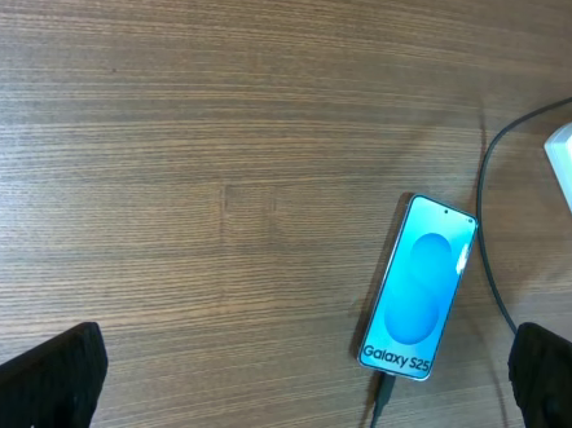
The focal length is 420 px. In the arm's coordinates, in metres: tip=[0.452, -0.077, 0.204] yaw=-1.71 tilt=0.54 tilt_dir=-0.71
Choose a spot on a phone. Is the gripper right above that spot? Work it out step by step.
Phone: pixel (434, 241)
Going straight down, the gripper lands at: (218, 238)
Error right in the picture ≈ 0.175 m
Error up in the picture ≈ -0.005 m
Picture right, in the arm's axes = (cos(yaw), sin(yaw)) = (cos(-1.71), sin(-1.71)) = (-0.139, -0.990)
Picture up, in the arm's axes = (-sin(yaw), cos(yaw)) = (0.990, -0.139)
Move = error right × picture right + error up × picture up = 0.175 × (-0.139, -0.990) + (-0.005) × (0.990, -0.139) = (-0.029, -0.173) m
Target = tip + move = (0.452, -0.077) + (-0.029, -0.173) = (0.423, -0.250) m
Length of the move = √((-0.029)² + (-0.173)²) = 0.175 m
Lined up (within 0.02 m)? 0.175 ≥ 0.02, so no
